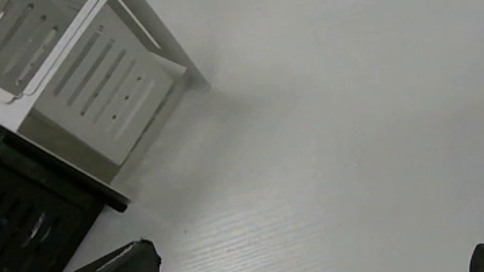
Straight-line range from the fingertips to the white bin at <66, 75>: 216 millimeters.
